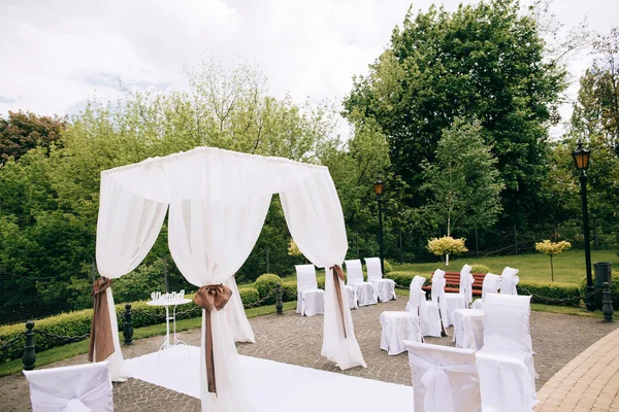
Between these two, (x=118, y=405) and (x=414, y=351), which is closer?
(x=414, y=351)

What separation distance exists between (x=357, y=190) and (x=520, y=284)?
25.8ft

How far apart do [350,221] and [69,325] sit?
12.0 meters

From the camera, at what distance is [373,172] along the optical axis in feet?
59.3

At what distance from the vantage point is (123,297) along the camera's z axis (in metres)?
12.7

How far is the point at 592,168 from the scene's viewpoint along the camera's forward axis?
17.5 metres

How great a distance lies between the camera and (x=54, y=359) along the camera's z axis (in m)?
7.62

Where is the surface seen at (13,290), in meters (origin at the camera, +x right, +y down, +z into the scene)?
(-7.17, 2.06, 9.56)

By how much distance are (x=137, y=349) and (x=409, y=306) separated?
18.2 feet

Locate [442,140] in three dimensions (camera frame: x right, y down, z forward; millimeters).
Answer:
(5911, -2921, 17578)

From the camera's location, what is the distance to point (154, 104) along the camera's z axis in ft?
53.9

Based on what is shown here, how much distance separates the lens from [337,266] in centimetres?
682

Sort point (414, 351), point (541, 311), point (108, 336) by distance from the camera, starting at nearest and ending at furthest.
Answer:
point (414, 351) < point (108, 336) < point (541, 311)

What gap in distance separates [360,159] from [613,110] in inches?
454

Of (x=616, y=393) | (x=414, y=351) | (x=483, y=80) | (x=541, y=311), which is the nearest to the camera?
(x=414, y=351)

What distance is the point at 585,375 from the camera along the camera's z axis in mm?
5586

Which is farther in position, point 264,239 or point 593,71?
point 593,71

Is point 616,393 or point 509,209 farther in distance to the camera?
point 509,209

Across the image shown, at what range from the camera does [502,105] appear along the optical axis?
20281 millimetres

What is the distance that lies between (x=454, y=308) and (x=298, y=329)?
3.60m

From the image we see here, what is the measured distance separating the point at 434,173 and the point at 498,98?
5827 mm

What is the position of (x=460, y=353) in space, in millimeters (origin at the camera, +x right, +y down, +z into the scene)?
(1214, 1189, 3166)

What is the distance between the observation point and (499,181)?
18.7m
